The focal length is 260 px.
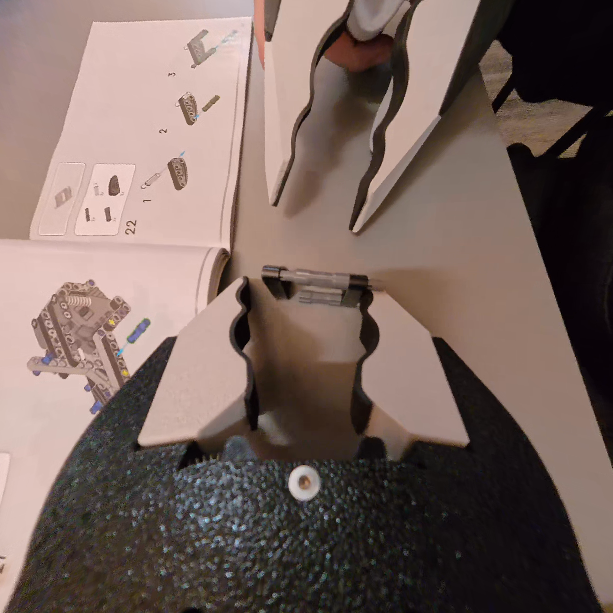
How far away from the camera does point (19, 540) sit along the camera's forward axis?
12.8cm

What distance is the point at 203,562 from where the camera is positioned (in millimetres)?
41

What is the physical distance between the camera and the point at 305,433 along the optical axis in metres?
0.136

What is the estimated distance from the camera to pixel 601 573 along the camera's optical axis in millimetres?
118

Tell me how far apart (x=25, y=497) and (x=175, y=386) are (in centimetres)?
14.3

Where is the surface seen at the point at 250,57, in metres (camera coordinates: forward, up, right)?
(0.193, 0.187, -0.042)

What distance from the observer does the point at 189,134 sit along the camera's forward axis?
0.178m

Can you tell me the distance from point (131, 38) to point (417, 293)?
0.945 feet

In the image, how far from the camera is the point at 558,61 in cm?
20.3

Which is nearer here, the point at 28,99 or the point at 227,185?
the point at 227,185

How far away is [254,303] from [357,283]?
0.067 meters

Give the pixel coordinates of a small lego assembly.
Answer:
[318, 287]

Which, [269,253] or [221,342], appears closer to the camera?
[221,342]

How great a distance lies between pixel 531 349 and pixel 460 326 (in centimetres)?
3.9

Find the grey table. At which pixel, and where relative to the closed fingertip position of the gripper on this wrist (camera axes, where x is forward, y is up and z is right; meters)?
(431, 252), offset (0.003, 0.018, 0.076)

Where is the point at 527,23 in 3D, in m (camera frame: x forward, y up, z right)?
(0.190, 0.210, 0.164)

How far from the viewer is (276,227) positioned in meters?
0.163

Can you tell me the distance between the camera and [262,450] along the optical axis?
0.443 ft

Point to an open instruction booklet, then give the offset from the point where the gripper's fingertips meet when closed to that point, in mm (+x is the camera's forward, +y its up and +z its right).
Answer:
[132, 132], offset (27, 107, -121)

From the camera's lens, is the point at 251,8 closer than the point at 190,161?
No
